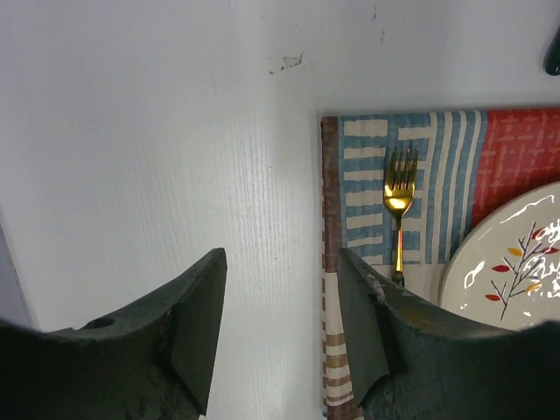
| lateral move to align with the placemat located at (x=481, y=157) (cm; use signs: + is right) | +15 |
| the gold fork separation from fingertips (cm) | 16 |
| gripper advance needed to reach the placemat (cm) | 11 |
